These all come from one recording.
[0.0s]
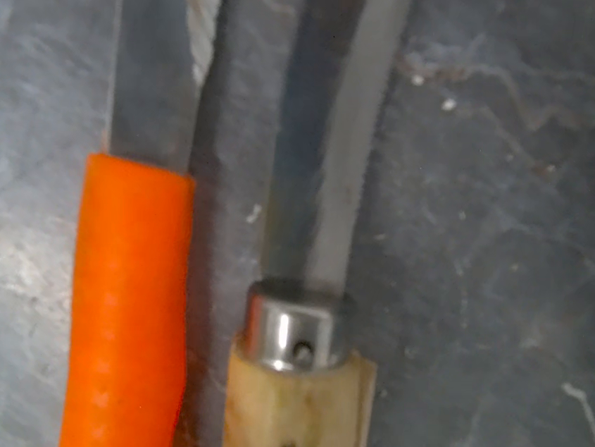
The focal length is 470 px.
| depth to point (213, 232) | 8cm |
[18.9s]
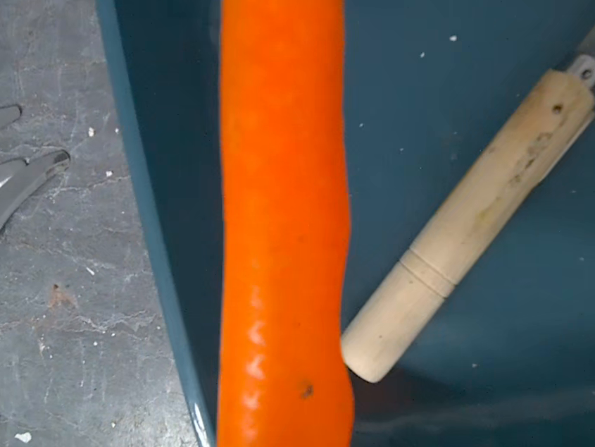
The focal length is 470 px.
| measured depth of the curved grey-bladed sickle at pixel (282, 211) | 7cm |
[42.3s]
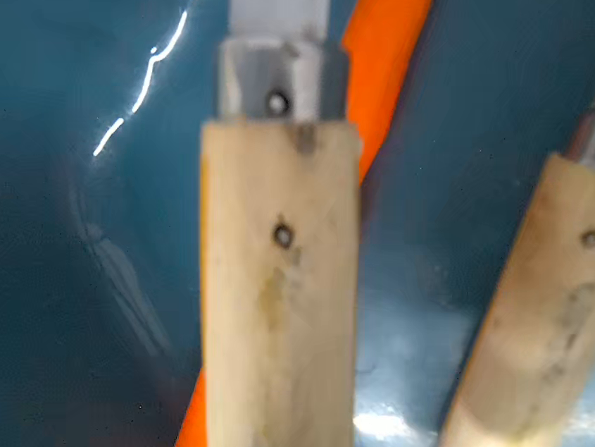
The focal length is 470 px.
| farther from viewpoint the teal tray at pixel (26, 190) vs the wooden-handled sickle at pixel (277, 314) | the teal tray |
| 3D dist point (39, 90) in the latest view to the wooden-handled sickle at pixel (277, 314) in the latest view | 12cm |
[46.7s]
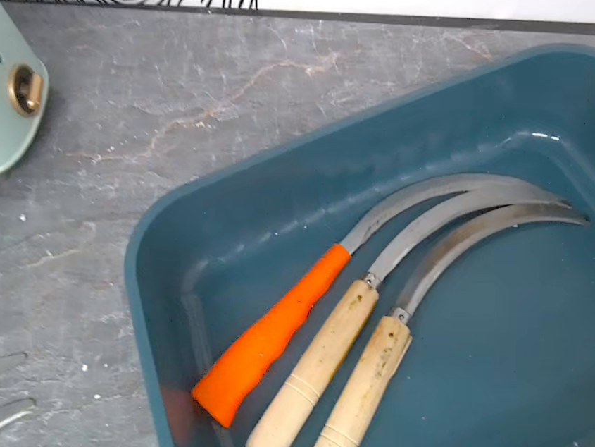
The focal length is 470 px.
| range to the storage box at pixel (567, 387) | 30cm |
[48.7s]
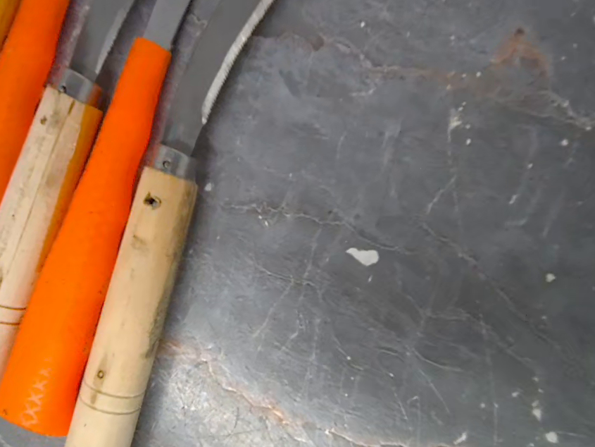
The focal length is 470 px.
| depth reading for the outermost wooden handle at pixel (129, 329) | 16cm |
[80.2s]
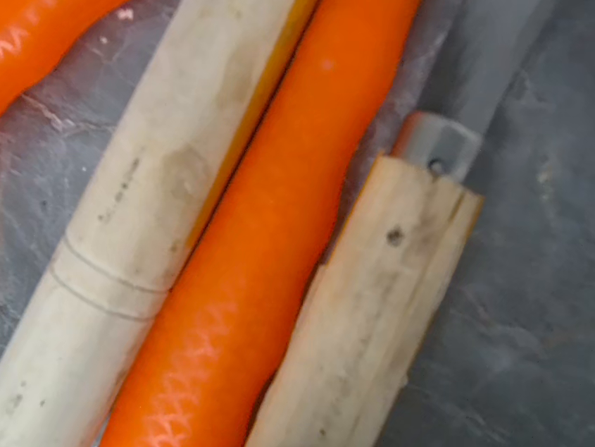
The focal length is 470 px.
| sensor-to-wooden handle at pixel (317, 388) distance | 8cm |
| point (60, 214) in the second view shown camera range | 26cm |
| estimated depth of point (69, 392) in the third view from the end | 32cm |
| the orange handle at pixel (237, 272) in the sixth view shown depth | 9cm |
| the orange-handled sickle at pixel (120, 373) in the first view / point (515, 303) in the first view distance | 7cm |
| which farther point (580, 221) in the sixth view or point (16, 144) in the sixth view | point (16, 144) in the sixth view |
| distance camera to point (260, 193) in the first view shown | 8cm |
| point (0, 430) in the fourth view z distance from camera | 31cm |
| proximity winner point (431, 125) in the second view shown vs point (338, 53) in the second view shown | point (338, 53) in the second view shown |
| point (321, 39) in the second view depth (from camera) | 7cm |
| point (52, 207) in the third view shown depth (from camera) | 15cm |
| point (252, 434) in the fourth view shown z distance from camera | 27cm |
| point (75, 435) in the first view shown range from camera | 7cm |
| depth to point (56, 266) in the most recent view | 9cm |
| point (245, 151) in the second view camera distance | 7cm |
